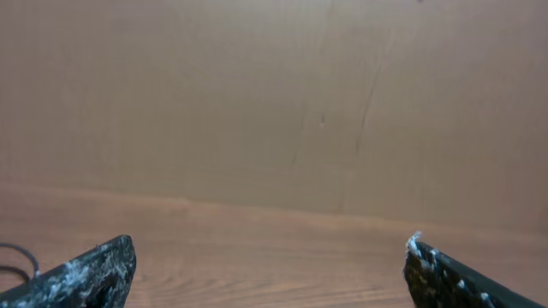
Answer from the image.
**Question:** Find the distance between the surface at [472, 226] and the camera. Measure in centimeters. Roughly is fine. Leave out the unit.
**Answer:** 77

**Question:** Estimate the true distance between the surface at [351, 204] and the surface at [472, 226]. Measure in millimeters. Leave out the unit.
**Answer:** 369

